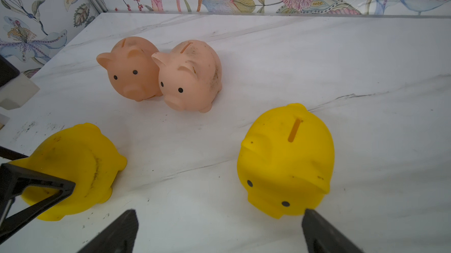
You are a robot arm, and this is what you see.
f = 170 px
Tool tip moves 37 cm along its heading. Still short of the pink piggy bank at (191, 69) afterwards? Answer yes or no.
no
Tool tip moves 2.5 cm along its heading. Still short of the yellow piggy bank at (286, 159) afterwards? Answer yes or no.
yes
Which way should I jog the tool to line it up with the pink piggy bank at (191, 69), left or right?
left
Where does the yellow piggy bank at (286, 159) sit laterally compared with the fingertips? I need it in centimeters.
right: 5.9 cm
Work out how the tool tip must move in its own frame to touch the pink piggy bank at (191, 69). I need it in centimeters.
left: 3.9 cm, up: 4.6 cm and forward: 17.7 cm
